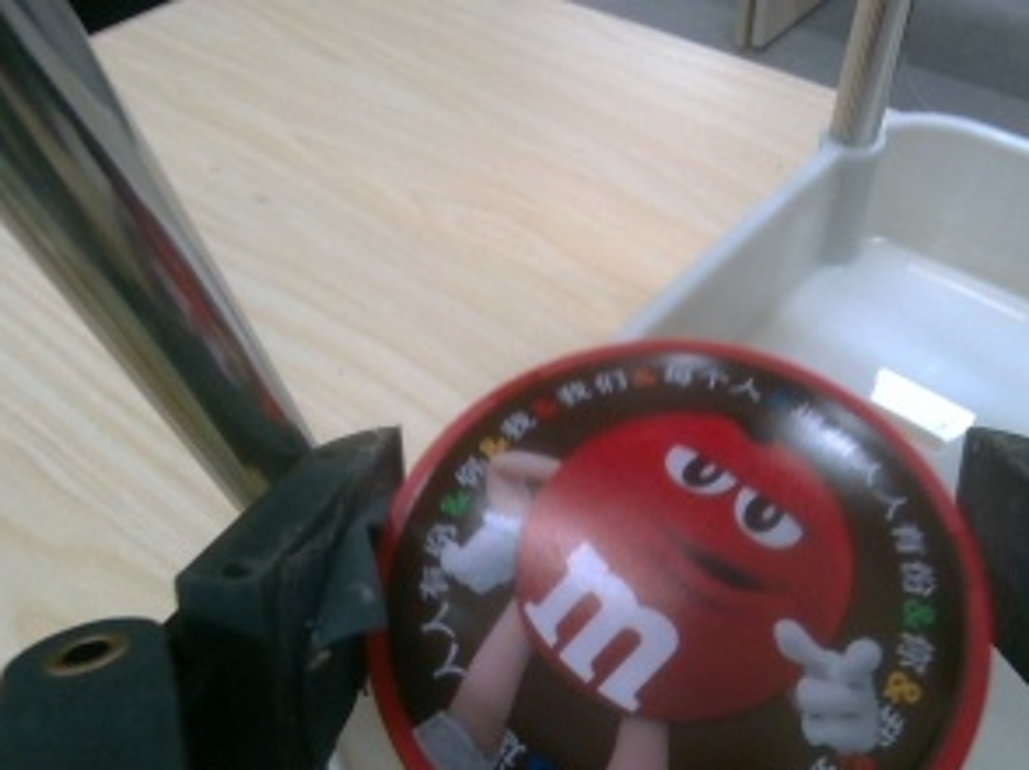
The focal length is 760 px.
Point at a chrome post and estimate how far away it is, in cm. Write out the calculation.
Position in the image: (92, 229)
Edges: (44, 264), (159, 168)
Size in pixels = √((159 - 44)² + (264 - 168)²) = 150 px
Physical size ≈ 1.2 cm
Depth = focal length · physical size / size in pixels = 760 · 1.2 / 150 = 6.1 cm
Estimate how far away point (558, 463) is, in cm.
8.3
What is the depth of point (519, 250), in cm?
28.5
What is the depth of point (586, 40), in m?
0.376
